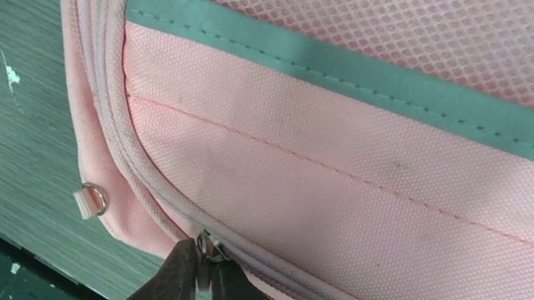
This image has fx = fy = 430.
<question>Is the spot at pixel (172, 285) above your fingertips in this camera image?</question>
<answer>Nope.</answer>
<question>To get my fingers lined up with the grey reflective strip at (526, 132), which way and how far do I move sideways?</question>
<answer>7.5 centimetres to the right.</answer>
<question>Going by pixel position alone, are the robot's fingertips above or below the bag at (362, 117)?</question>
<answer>Below.</answer>
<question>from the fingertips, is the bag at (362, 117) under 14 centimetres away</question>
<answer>Yep.</answer>
